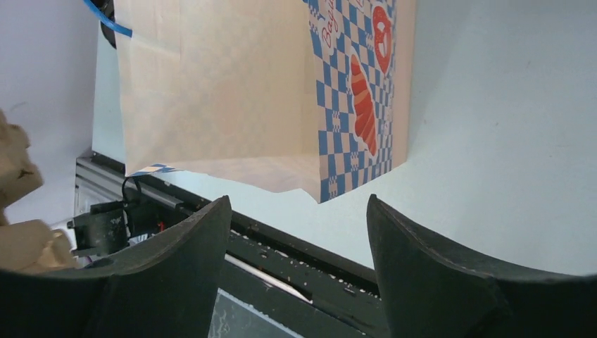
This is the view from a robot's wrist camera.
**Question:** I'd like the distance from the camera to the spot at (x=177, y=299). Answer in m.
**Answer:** 0.083 m

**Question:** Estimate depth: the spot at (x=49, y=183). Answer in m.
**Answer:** 0.718 m

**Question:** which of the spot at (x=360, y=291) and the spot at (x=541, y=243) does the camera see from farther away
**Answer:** the spot at (x=360, y=291)

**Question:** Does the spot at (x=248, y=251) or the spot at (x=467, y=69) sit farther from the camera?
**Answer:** the spot at (x=248, y=251)

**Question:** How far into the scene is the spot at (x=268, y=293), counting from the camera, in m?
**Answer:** 0.504 m

